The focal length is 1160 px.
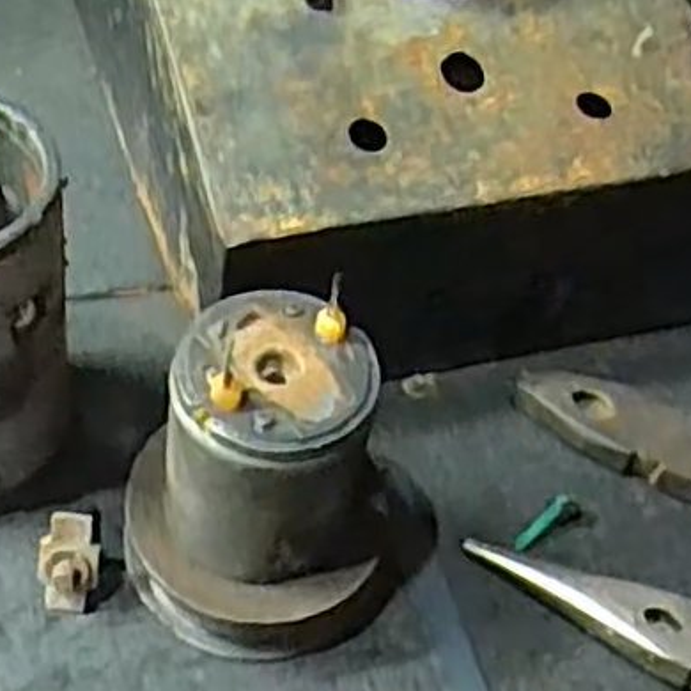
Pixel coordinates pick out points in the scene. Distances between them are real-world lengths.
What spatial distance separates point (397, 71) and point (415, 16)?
0.025m

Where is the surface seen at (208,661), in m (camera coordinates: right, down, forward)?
(-0.037, 0.085, 0.317)

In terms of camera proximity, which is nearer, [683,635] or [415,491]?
[683,635]

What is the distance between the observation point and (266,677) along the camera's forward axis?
0.317 m

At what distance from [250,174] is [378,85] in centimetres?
5.4

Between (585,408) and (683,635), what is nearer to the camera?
(683,635)

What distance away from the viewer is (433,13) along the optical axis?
0.371 m

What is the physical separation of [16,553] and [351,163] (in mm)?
147

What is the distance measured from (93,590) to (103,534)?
0.068 feet

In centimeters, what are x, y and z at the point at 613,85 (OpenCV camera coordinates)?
(8.5, -8.3, 37.4)

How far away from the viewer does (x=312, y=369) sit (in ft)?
0.926

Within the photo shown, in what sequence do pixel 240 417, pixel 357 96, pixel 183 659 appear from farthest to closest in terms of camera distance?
pixel 357 96 > pixel 183 659 > pixel 240 417

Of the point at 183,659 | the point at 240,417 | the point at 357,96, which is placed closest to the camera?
the point at 240,417

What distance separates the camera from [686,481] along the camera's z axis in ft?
1.210

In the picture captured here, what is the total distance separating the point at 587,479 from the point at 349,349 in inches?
4.89

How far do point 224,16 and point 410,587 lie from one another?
180 millimetres

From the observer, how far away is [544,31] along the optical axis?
1.242ft

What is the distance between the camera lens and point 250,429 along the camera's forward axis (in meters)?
0.267

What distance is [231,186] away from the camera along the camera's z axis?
32.6 centimetres

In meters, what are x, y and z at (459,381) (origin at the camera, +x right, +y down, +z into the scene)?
(0.038, 0.012, 0.393)

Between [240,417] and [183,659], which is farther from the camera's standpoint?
[183,659]

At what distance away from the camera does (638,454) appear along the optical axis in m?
0.373

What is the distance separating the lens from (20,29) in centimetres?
50.7
